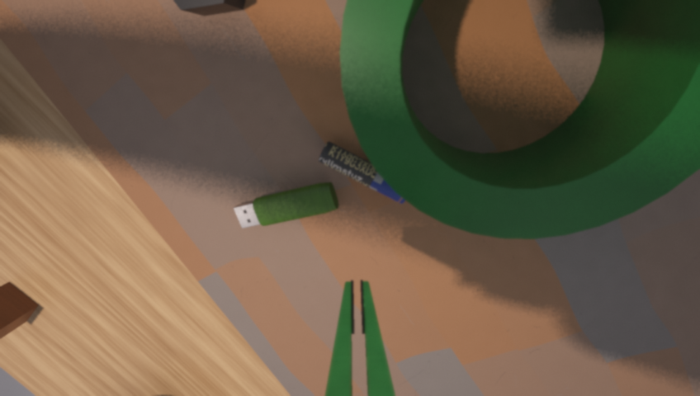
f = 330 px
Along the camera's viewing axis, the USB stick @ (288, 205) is 16.3 cm out.
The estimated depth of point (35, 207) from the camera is 20.2 cm.
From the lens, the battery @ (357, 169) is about 14.9 cm away.
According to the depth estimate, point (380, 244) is 17.3 cm from the camera.
